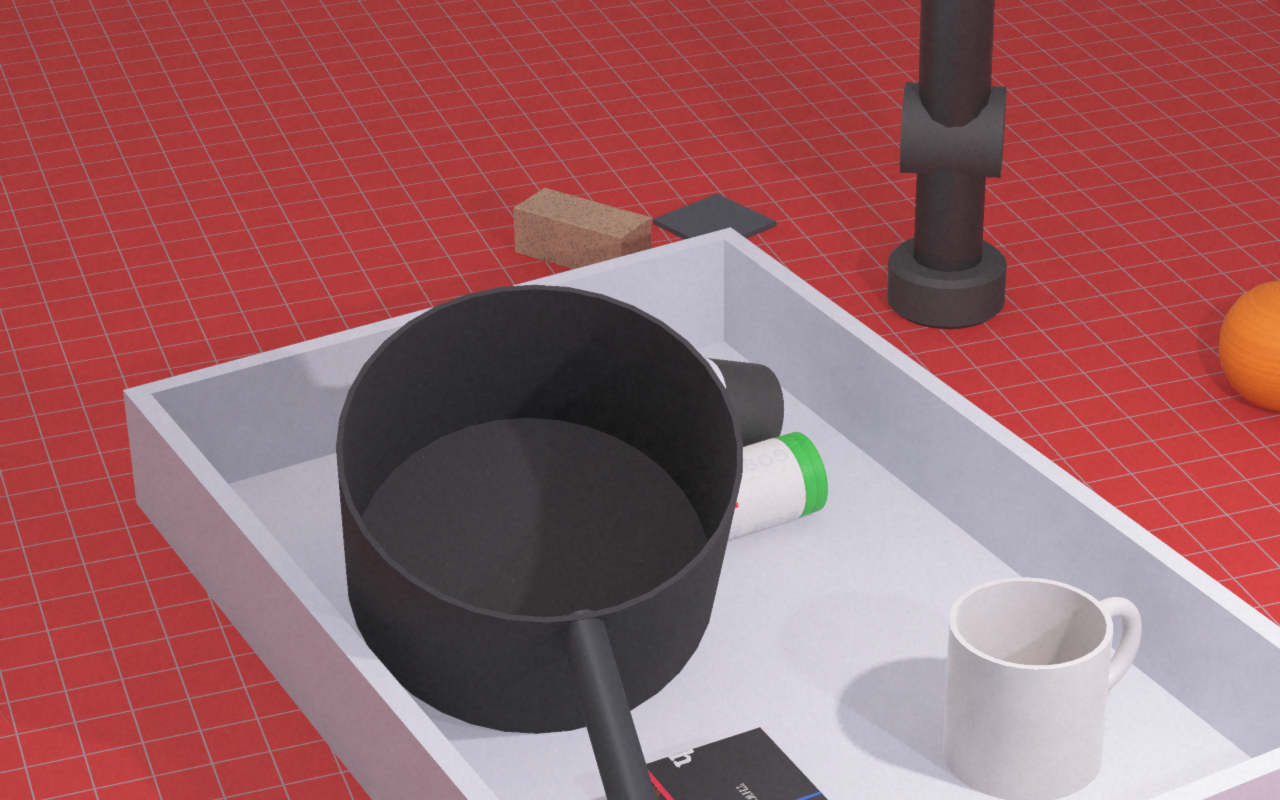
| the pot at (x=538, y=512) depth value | 1.5 m. |
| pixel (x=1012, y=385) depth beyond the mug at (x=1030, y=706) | 0.4 m. |
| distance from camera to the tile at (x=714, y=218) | 1.9 m. |
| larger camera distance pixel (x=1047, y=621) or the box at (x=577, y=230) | The box at (x=577, y=230). |
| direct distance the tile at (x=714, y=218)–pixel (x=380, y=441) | 0.5 m. |
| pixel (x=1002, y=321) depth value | 1.8 m. |
